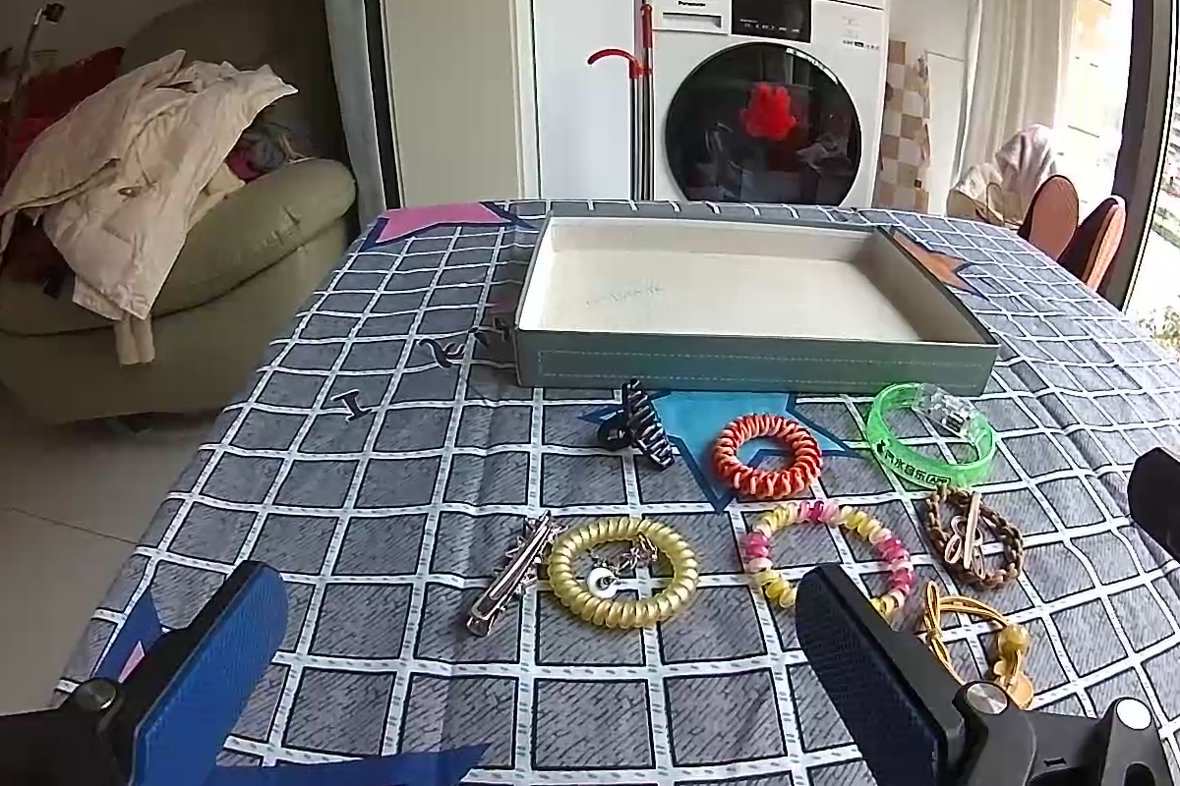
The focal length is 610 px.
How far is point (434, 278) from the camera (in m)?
0.474
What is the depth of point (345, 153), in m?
1.230
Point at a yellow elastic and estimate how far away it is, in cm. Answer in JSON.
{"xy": [616, 613], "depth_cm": 20.1}
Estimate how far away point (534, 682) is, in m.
0.186
